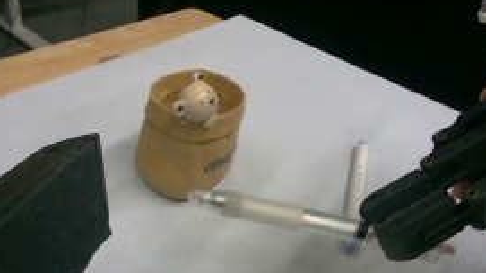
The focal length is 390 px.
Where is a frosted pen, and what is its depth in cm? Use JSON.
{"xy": [237, 205], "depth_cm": 17.8}
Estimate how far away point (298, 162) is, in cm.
38.3
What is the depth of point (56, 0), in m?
1.990
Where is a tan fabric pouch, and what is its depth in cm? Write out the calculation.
Pixel: (185, 153)
Opposite edges: (143, 123), (236, 145)
Span in the image = √((236 - 143)² + (145 - 123)²) = 96 px
Physical span ≈ 7.4 cm
Distance = focal length × physical span / span in the image = 390 × 7.4 / 96 = 30.1 cm
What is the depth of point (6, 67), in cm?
43.9
